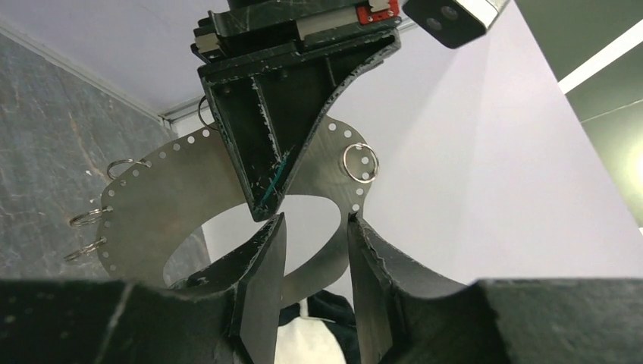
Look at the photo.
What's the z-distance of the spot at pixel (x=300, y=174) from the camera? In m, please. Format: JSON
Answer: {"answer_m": 0.186}
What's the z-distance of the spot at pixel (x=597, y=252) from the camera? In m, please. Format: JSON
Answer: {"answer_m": 0.748}
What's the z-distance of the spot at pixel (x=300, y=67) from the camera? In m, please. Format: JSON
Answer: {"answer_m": 0.163}
